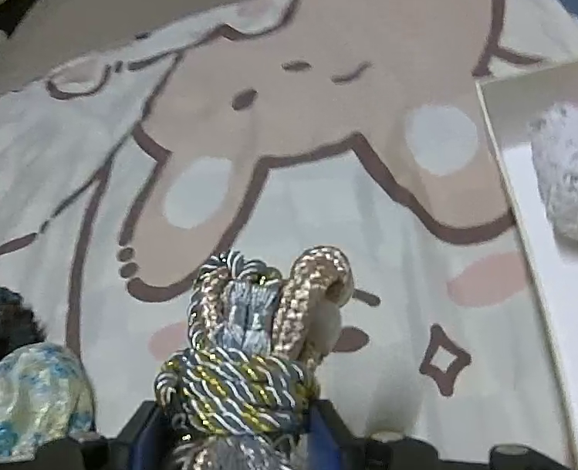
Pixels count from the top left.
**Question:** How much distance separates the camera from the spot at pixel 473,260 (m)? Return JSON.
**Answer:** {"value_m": 0.282}

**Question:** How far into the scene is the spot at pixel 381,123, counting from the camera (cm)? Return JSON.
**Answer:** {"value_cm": 37.0}

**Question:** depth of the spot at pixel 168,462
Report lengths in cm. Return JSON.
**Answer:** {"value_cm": 11.7}

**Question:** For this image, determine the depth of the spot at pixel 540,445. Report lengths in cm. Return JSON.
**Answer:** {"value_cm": 21.0}

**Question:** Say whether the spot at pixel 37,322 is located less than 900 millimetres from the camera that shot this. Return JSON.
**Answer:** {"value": true}

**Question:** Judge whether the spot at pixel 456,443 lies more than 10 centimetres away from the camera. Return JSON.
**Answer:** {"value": true}

